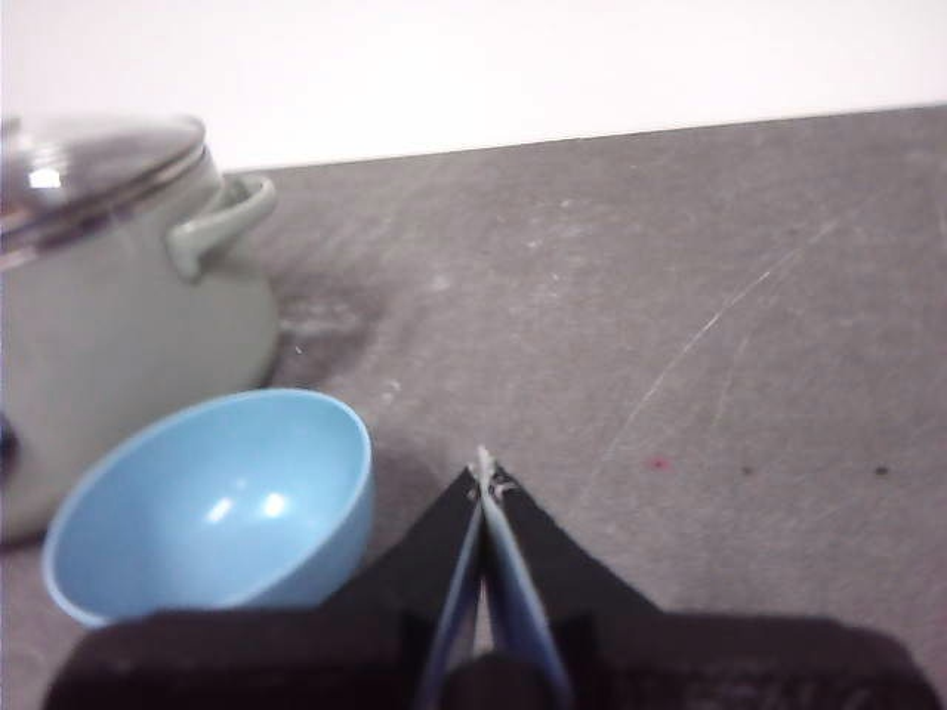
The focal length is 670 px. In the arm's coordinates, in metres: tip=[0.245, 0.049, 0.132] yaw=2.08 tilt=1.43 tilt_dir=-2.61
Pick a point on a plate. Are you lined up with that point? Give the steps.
Plate: at (216, 502)
Where the gripper would land if it went straight down: below the picture
Error right in the picture ≈ -0.134 m
Error up in the picture ≈ 0.124 m
Picture right, in the arm's axes = (cos(yaw), sin(yaw)) = (cos(2.08), sin(2.08)) = (-0.487, 0.873)
Picture up, in the arm's axes = (-sin(yaw), cos(yaw)) = (-0.873, -0.487)
Move = error right × picture right + error up × picture up = -0.134 × (-0.487, 0.873) + 0.124 × (-0.873, -0.487) = (-0.043, -0.177) m
Goal = tip + move = (0.245, 0.049) + (-0.043, -0.177) = (0.202, -0.128) m
Distance to move = √((-0.043)² + (-0.177)²) = 0.182 m
Lined up (within 0.02 m)? 0.182 ≥ 0.02, so no
